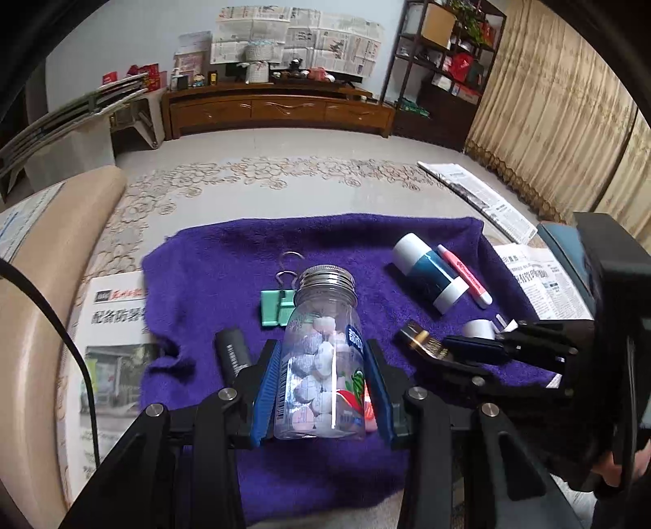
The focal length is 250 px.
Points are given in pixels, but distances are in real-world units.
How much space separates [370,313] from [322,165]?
278 mm

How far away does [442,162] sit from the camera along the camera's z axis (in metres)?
1.813

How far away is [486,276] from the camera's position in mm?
248

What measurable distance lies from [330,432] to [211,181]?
1.109 feet

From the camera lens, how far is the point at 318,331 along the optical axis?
0.338 ft

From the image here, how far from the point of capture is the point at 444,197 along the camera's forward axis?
0.383 meters

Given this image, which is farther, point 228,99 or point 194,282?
point 228,99

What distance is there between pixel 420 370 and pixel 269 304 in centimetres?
12.1

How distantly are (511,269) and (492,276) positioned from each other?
91mm

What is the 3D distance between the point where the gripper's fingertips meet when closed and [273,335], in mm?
57

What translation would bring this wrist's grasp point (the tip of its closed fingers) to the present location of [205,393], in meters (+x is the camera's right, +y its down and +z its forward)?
(-0.076, 0.038, 0.010)

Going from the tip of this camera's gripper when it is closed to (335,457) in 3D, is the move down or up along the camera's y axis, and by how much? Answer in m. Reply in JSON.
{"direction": "down", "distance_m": 0.073}

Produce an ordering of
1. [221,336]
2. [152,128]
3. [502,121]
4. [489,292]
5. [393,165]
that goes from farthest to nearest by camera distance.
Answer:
[502,121] > [152,128] > [393,165] > [489,292] > [221,336]

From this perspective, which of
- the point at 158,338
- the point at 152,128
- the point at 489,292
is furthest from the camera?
the point at 152,128

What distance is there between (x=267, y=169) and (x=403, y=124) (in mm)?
2183

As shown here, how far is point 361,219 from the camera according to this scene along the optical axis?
0.229 metres

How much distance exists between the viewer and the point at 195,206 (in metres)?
0.266

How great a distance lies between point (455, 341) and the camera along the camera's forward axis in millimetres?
162

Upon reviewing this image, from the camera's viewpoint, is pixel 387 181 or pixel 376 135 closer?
pixel 387 181

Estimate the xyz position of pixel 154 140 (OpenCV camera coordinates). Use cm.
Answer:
(-119.2, -101.9, 127.7)

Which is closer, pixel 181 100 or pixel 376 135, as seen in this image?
pixel 181 100

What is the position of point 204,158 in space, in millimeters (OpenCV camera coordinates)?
(-690, -734, 1227)

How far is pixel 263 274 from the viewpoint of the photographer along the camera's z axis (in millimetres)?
208

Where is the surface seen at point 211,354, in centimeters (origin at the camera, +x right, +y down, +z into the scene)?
(-7.7, 5.0, 15.8)

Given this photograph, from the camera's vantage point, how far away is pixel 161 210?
25.6 cm

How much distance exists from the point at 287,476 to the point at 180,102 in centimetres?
202.8

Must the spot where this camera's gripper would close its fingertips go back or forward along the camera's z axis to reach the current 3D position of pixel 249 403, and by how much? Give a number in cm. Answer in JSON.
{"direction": "back", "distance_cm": 5.7}
